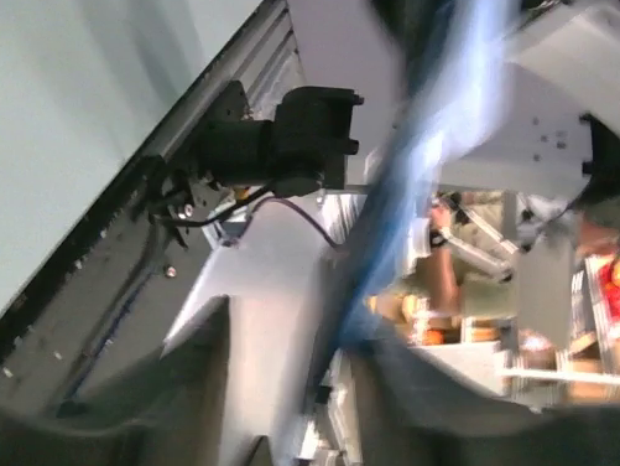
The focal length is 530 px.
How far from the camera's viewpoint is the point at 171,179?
0.452 m

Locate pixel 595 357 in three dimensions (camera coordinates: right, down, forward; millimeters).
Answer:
(2199, 957, 4112)

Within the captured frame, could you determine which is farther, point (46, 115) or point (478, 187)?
point (478, 187)

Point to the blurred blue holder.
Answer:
(431, 128)

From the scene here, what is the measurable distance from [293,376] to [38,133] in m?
0.521

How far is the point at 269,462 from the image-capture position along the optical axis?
2.070ft

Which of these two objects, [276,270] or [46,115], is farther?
[276,270]

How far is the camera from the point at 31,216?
32.5 centimetres

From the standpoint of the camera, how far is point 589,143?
42.9 cm

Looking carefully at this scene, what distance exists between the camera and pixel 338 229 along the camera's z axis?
95.1 centimetres

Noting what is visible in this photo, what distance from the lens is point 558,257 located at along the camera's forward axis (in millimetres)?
1003

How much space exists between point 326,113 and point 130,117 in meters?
0.162

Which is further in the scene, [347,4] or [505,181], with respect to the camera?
[347,4]

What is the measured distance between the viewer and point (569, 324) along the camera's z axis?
3.322 feet

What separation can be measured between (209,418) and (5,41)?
301mm

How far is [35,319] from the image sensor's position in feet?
1.073

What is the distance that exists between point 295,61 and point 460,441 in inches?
29.74

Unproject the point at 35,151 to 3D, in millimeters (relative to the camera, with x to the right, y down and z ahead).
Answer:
(-172, -51, 328)
